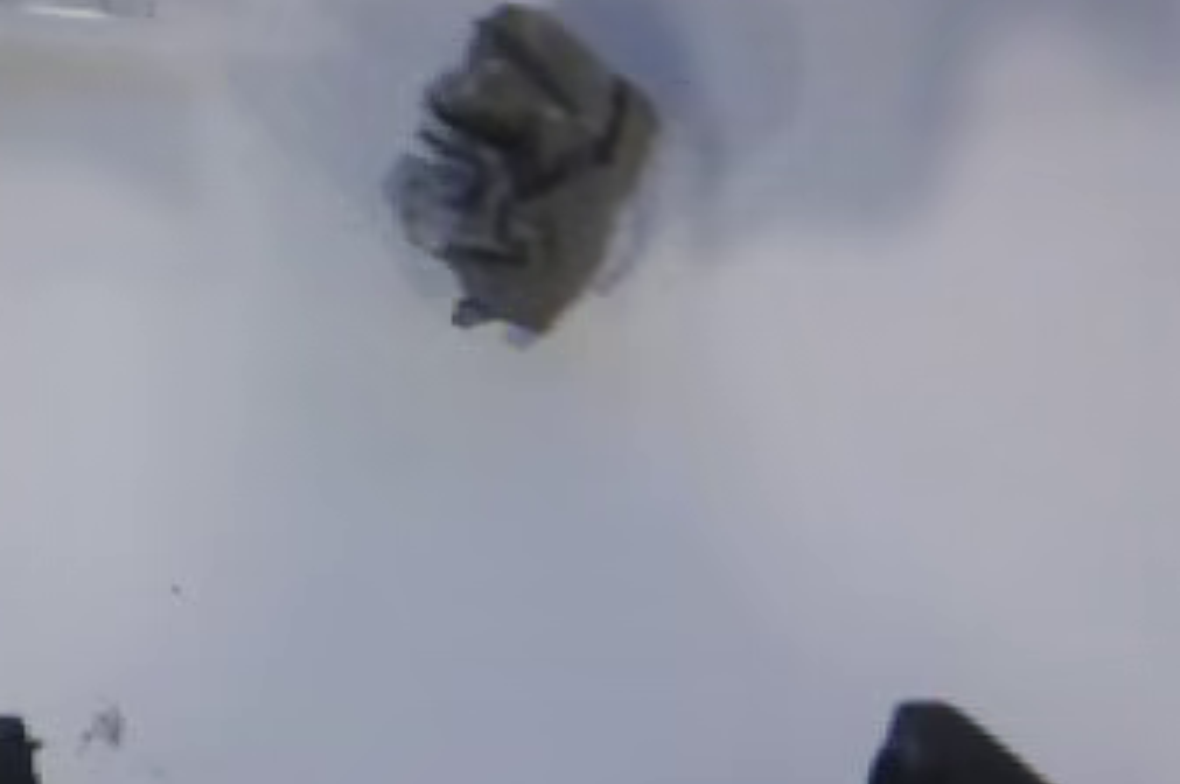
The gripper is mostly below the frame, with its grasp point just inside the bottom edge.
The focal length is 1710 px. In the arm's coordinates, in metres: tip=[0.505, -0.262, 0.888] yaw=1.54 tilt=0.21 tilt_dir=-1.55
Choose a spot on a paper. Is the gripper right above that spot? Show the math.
Paper: pixel (530, 159)
Spot straight below the gripper: (585, 306)
Error right in the image: about -0.005 m
Error up in the image: about 0.024 m
Image right, in the arm's axes = (cos(yaw), sin(yaw)) = (cos(1.54), sin(1.54)) = (0.031, 1.000)
Image up, in the arm's axes = (-sin(yaw), cos(yaw)) = (-1.000, 0.031)
Move = error right * image right + error up * image up = -0.005 * (0.031, 1.000) + 0.024 * (-1.000, 0.031) = (-0.024, -0.004) m
Target = tip + move = (0.505, -0.262) + (-0.024, -0.004) = (0.481, -0.266) m
Length of the move = sqrt((-0.024)^2 + (-0.004)^2) = 0.024 m
Lined up (within 0.02 m)? 0.024 >= 0.02, so no
